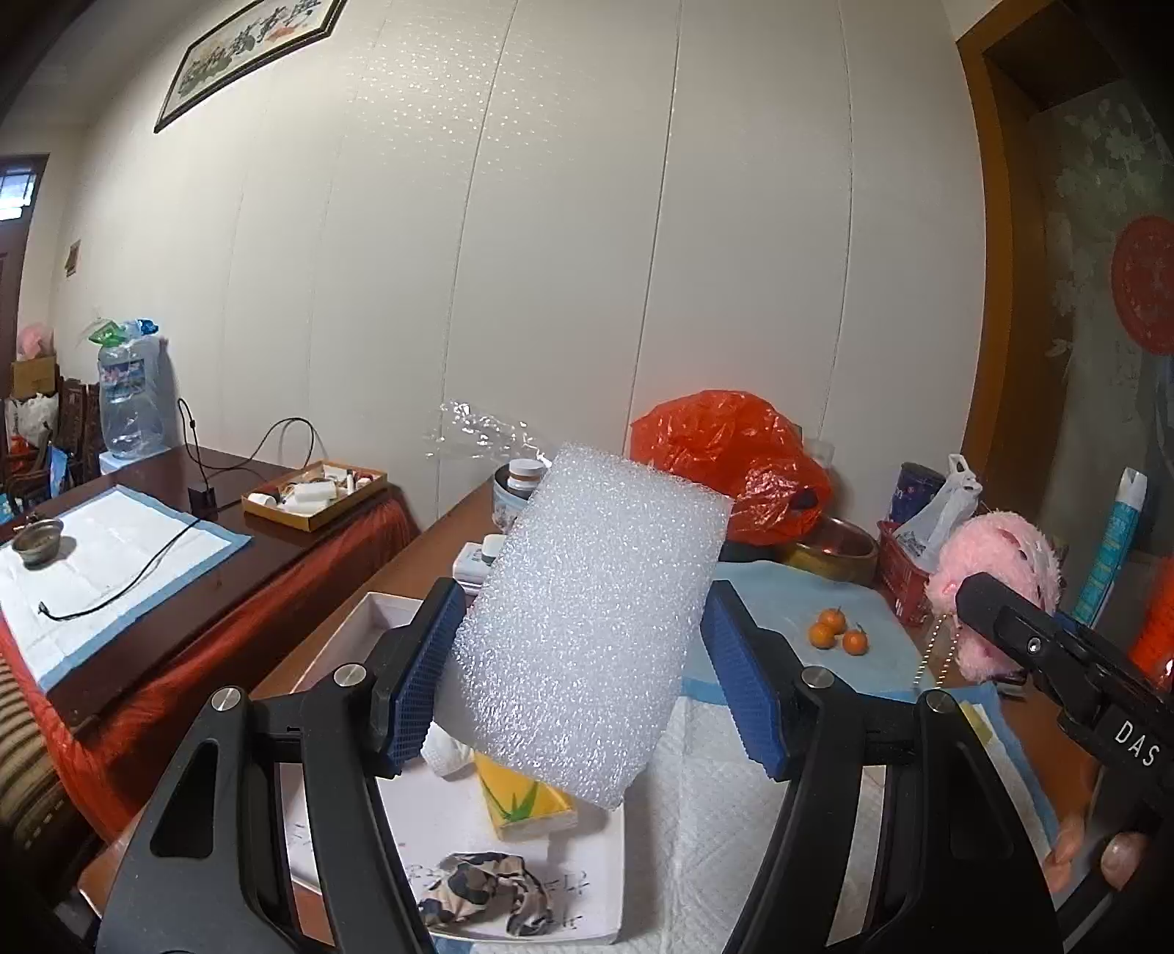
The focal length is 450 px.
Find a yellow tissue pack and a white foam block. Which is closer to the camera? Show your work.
Yellow tissue pack: at (524, 805), depth ≈ 22.1 cm
White foam block: at (588, 632), depth ≈ 9.8 cm
Compare the depths: 9.8 < 22.1
Answer: white foam block
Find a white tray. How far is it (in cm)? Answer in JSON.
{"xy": [455, 809], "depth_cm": 24.7}
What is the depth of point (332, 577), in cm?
69.6
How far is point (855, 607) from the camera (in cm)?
57.7
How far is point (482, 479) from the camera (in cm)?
96.1
